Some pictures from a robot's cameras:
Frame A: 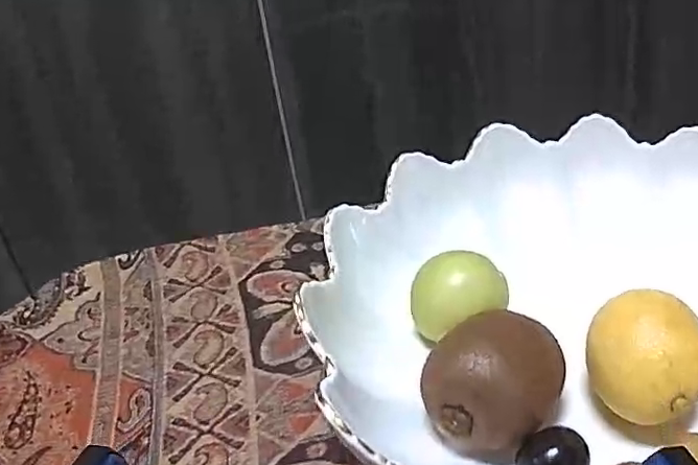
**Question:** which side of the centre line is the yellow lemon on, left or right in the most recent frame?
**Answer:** right

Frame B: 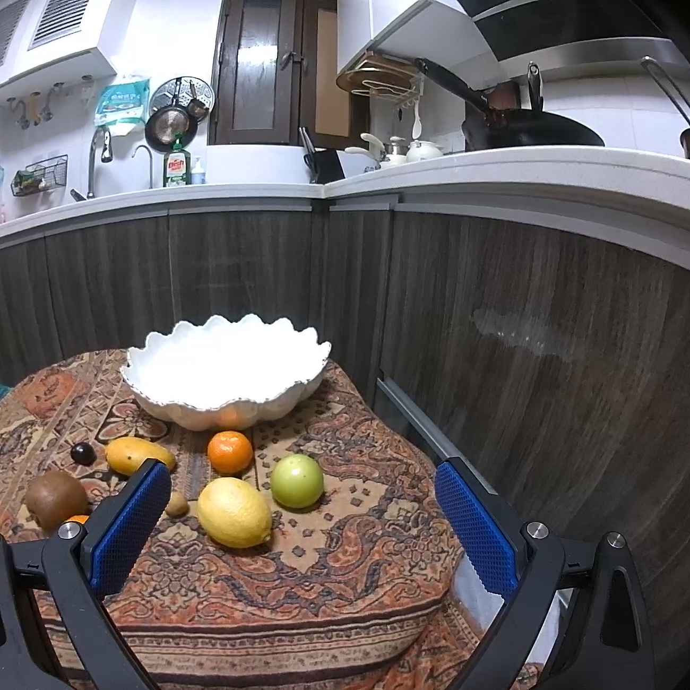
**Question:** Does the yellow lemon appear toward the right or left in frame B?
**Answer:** left

